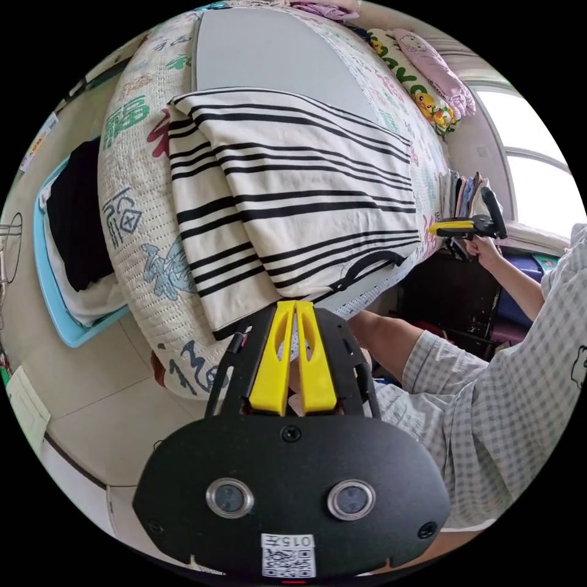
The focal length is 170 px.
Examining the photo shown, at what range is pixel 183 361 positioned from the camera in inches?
7.20

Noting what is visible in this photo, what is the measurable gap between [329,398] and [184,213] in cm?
20.8

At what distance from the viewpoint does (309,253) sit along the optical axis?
0.744 ft

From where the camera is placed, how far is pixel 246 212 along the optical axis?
169mm

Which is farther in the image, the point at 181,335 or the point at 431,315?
the point at 431,315

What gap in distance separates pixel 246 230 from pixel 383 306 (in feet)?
5.14

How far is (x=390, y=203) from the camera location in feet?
1.01

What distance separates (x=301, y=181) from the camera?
199mm

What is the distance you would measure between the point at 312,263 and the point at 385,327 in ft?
1.17

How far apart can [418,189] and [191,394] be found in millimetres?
820

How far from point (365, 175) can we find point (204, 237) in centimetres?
29.5

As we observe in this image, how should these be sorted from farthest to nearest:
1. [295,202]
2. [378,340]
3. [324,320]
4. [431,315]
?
[431,315] > [378,340] > [295,202] > [324,320]

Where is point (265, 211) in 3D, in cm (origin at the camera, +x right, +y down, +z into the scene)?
(-3.6, -10.1, 18.3)

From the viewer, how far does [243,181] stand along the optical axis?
6.52 inches

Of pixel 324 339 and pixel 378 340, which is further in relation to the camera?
pixel 378 340

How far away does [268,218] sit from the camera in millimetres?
186

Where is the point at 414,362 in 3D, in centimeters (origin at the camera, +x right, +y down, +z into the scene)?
(28.5, 15.2, 34.2)

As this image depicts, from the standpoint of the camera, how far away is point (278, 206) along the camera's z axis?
0.625 ft

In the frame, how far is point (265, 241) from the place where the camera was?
189 millimetres

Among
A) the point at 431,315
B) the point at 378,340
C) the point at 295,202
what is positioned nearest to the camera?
the point at 295,202

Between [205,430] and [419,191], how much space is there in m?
0.74

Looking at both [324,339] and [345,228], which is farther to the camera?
[345,228]

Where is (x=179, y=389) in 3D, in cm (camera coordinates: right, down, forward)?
(-18.7, 14.3, 21.4)
